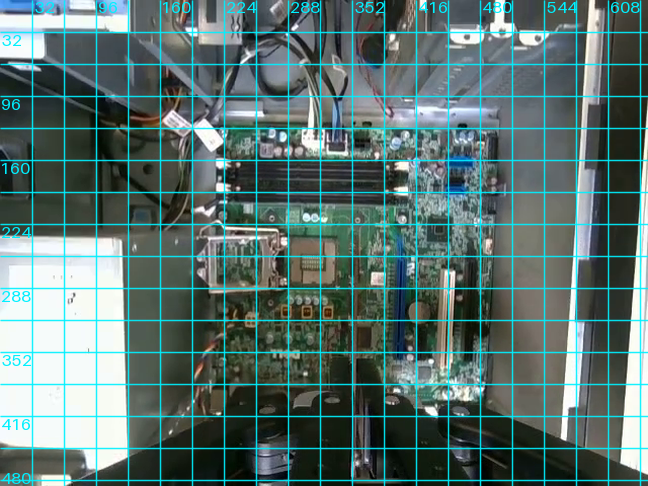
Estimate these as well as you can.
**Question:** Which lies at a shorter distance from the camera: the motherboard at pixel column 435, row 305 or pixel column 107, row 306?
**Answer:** Pixel column 107, row 306.

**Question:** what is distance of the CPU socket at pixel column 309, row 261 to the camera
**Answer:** 35.6 centimetres.

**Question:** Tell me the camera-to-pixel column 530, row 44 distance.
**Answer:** 20.4 centimetres.

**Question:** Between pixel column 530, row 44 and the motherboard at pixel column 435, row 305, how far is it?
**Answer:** 22.0 centimetres.

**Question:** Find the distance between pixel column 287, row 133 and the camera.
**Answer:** 34.9 centimetres.

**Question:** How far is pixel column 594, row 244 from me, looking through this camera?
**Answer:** 19.9 centimetres.

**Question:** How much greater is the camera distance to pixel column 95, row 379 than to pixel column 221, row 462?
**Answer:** 12.1 centimetres.

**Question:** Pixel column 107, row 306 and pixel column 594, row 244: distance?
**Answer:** 25.7 centimetres.

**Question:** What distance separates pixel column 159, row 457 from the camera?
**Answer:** 8.7 centimetres.

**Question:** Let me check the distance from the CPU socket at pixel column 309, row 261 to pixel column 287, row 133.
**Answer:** 11.3 centimetres.

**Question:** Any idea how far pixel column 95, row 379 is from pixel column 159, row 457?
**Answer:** 16.0 centimetres.

